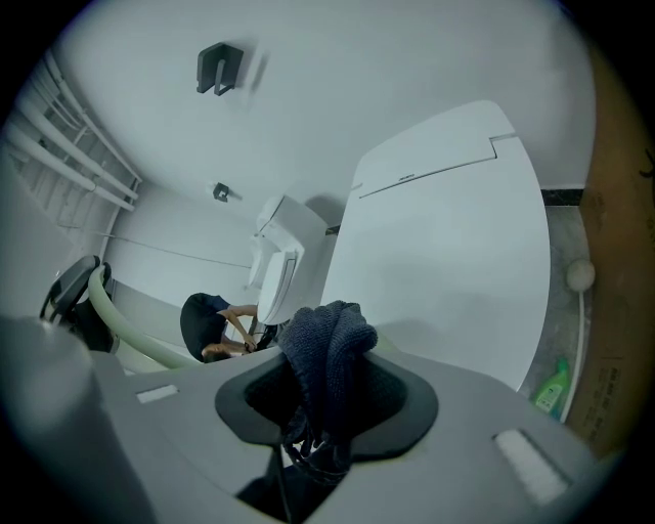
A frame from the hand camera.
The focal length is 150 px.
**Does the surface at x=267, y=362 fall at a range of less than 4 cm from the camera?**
No

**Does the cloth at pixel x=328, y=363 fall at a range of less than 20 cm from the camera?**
Yes

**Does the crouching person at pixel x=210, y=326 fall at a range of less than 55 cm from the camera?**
No

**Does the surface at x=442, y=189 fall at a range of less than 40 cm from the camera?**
Yes

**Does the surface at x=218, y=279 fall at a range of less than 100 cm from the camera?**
No

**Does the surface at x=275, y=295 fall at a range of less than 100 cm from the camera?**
Yes

